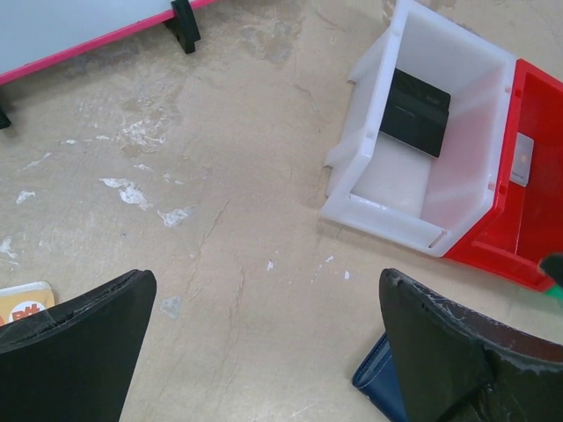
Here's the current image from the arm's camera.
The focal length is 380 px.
> Imagine arms parked at each side of the frame. Which arm, right or left, would need to stretch more to reach the red bin at 544,220?
A: left B: right
A
> In a horizontally flipped print of this photo, which half, right or left, should you tell a friend to check for the wallet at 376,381?
A: right B: left
B
